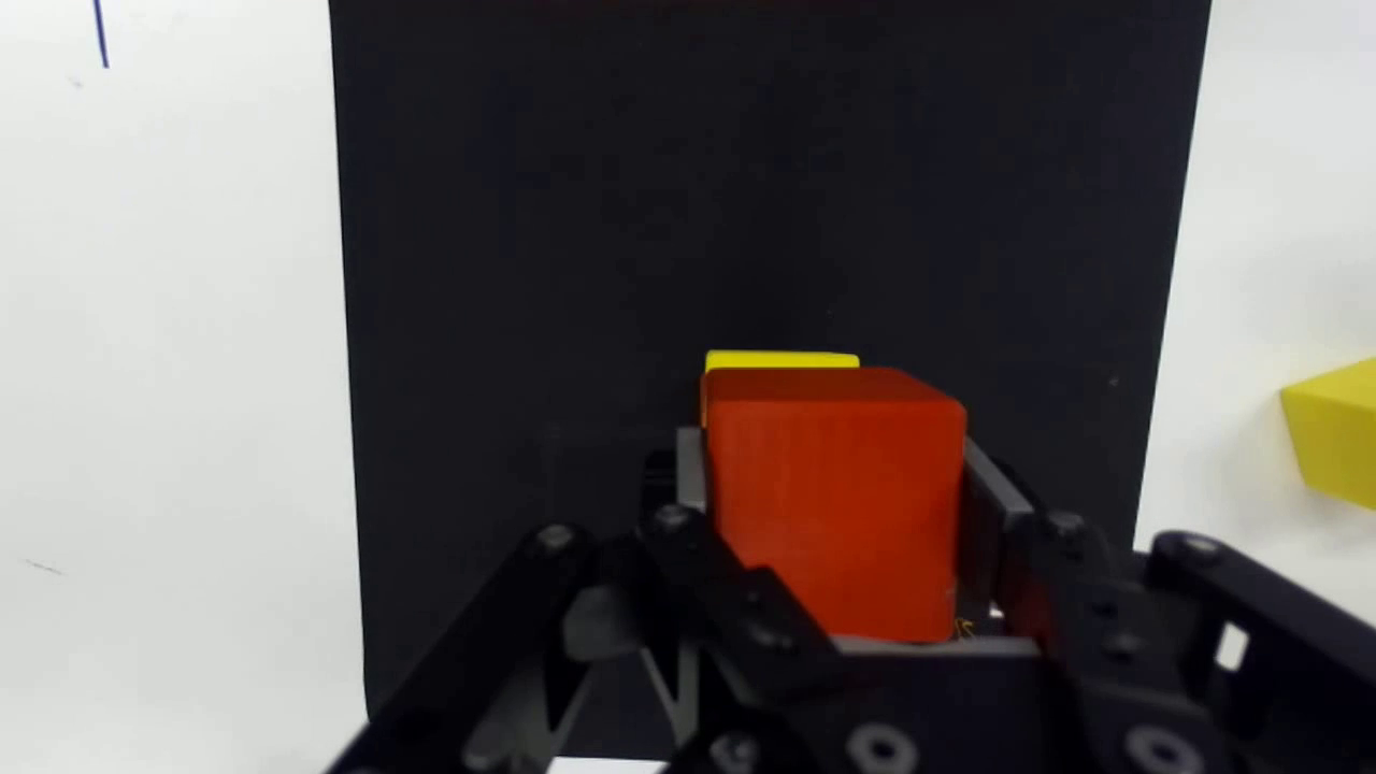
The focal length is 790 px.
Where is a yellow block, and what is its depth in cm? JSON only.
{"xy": [1330, 401], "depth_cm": 33.2}
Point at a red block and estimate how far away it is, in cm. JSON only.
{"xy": [833, 439], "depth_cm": 15.6}
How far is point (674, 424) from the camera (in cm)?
36.5
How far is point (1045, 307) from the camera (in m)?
0.35
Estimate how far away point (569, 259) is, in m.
0.35
